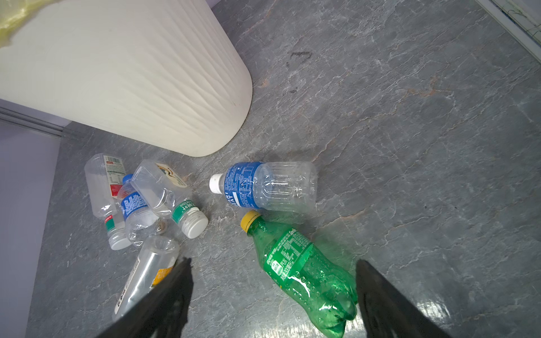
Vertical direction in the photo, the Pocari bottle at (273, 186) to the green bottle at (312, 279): down.
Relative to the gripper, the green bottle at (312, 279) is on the right.
